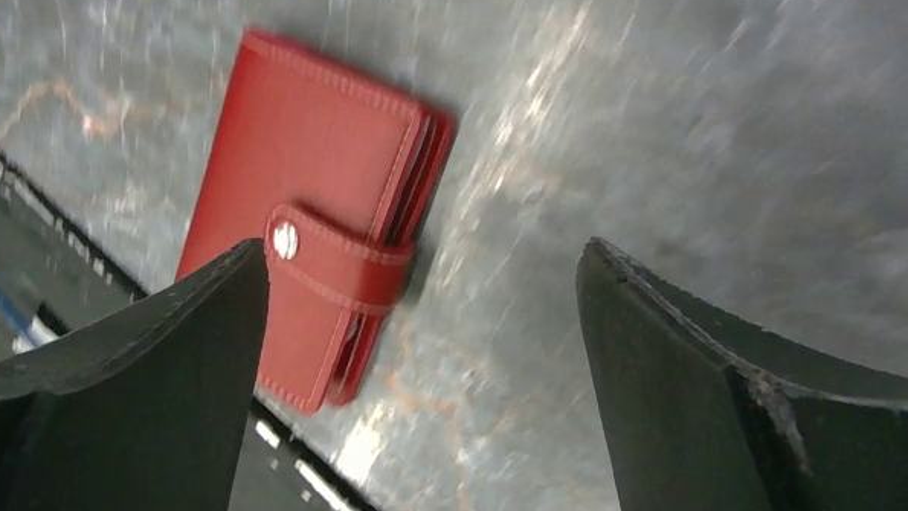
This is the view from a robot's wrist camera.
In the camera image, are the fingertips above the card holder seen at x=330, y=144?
no
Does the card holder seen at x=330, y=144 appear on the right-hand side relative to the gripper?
no
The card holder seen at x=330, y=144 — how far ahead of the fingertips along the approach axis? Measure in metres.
0.050m
